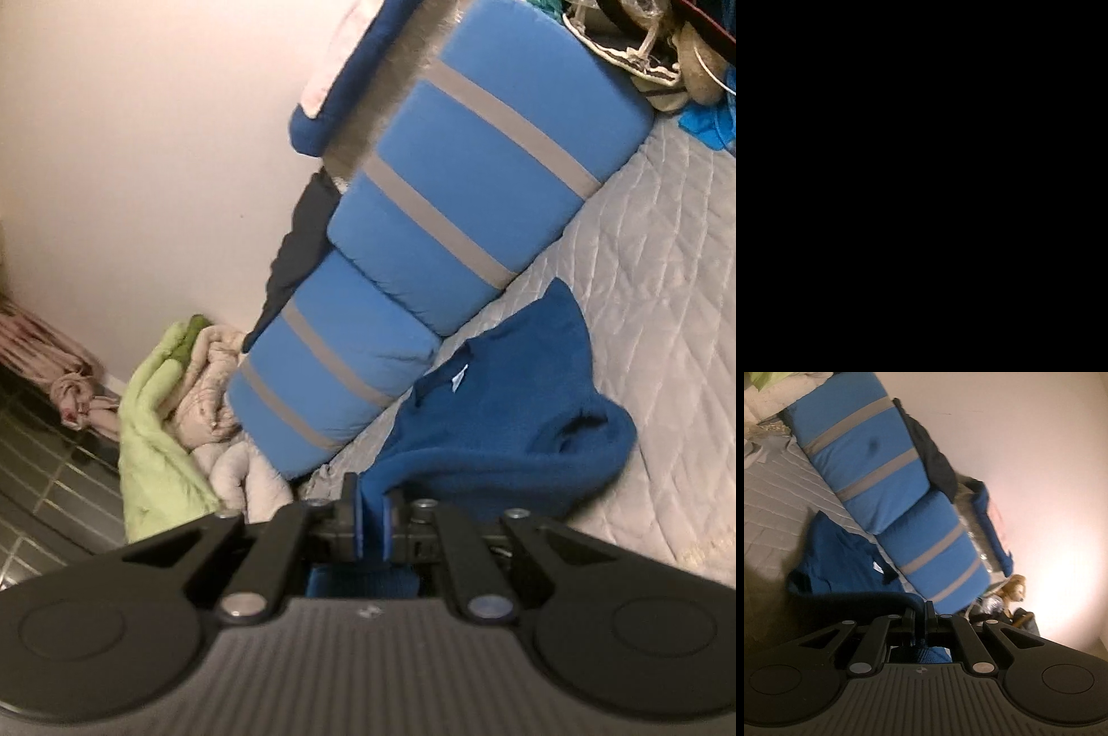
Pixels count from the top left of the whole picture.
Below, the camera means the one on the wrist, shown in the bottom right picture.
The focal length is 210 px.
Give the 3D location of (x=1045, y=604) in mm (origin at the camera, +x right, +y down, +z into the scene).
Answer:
(1107, 457, 1649)

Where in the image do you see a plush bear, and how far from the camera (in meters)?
(1014, 590), 1.304 meters

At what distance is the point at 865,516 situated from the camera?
686mm

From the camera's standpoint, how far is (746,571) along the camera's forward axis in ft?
0.76

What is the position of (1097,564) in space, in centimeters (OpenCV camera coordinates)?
(167.5, 8.7, 150.2)

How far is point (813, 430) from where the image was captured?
1.526 feet

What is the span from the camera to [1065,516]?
1.20 m

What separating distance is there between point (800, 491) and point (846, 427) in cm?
23.8

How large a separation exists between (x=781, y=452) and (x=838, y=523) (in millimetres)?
287

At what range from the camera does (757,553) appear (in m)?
0.27

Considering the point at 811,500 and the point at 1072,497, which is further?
the point at 1072,497

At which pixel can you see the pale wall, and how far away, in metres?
(1049, 484), 1.083 metres

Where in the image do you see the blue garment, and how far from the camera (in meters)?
(845,554), 0.502 meters

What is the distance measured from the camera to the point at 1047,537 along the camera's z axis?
1274 mm

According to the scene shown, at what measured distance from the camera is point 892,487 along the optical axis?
0.68 metres

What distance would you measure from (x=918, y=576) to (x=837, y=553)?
0.45m

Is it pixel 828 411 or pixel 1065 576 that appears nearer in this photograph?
pixel 828 411

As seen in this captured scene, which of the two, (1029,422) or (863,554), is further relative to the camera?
(1029,422)

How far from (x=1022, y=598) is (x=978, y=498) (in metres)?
0.83

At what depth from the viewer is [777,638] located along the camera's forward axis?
0.769 feet
